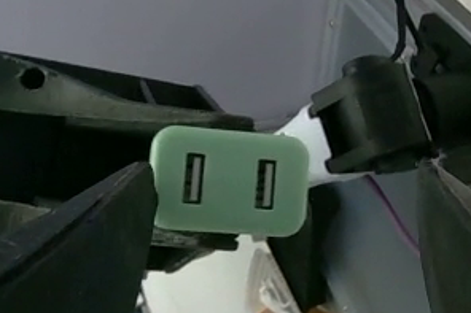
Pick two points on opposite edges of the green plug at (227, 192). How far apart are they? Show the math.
Real span ≈ 2.5 cm
Edges: (225, 233), (231, 132)
Span in pixels = √((231 - 225)² + (233 - 132)²) = 101 px
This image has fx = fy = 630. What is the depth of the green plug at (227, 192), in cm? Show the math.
Distance = focal length · real span / span in pixels = 630 · 2.5 / 101 = 15.6 cm
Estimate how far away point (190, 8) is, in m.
0.720
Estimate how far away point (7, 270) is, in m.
0.082
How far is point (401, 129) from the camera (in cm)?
45.5
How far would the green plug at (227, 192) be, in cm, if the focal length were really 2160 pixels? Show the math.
Distance = focal length · real span / span in pixels = 2160 · 2.5 / 101 = 53.5 cm
